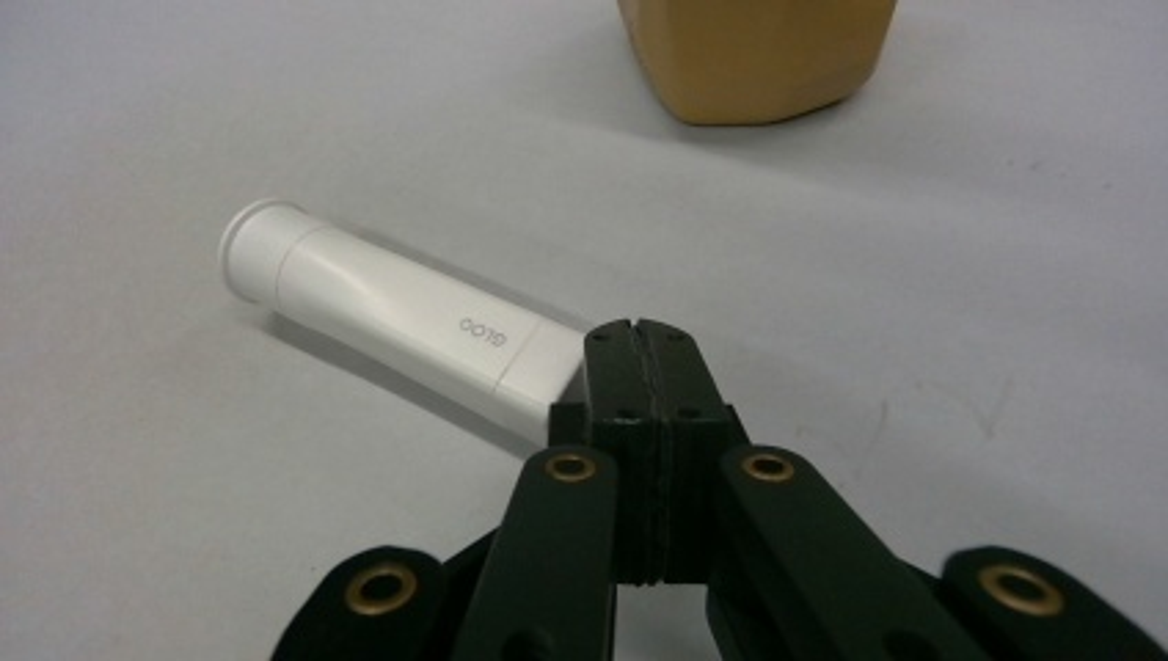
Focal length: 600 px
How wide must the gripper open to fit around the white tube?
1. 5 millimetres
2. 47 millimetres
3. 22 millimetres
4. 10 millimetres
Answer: 3. 22 millimetres
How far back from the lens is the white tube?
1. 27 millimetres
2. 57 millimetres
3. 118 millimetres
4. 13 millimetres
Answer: 3. 118 millimetres
